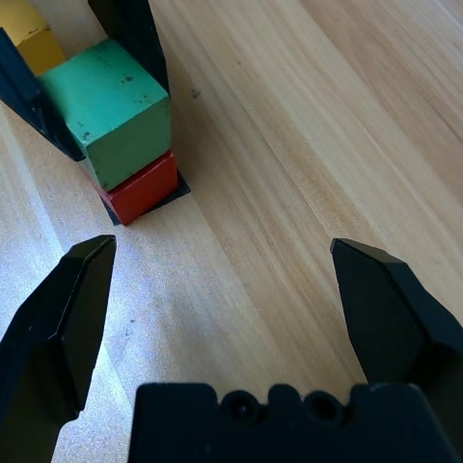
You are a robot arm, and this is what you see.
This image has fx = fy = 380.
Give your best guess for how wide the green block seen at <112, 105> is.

4.0 cm

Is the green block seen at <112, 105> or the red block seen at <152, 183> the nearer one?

the green block

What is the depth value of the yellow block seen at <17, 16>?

22.4 cm

